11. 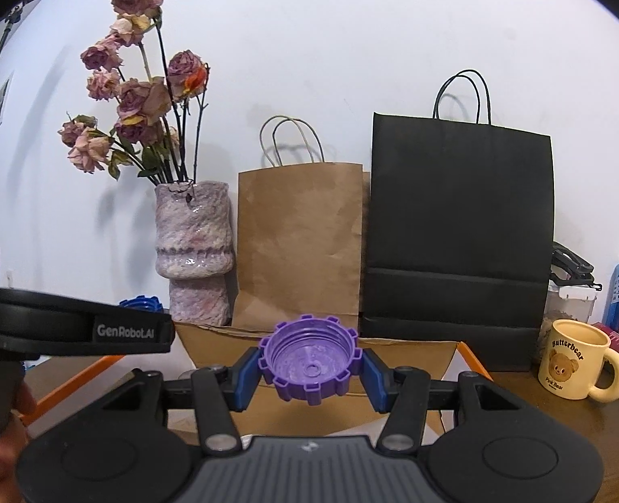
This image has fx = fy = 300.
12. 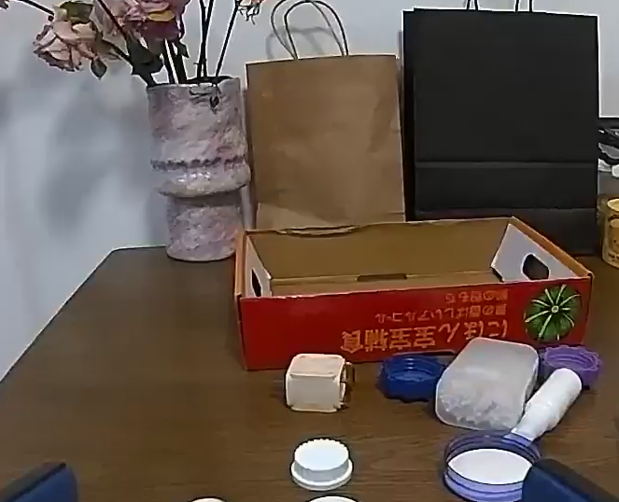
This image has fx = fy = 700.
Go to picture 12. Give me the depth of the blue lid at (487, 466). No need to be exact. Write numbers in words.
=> Eighteen inches.
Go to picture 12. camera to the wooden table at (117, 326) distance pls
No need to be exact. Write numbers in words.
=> Twenty-nine inches.
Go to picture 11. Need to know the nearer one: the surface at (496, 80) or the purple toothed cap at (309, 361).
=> The purple toothed cap at (309, 361).
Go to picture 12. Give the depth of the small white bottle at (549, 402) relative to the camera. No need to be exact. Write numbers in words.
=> Nineteen inches.
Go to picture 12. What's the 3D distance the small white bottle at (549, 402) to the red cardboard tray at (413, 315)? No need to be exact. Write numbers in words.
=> Six inches.
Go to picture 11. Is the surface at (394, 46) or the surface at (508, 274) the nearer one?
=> The surface at (508, 274).
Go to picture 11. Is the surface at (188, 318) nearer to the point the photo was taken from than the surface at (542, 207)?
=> No.
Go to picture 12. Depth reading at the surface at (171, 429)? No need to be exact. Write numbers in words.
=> Twenty-one inches.
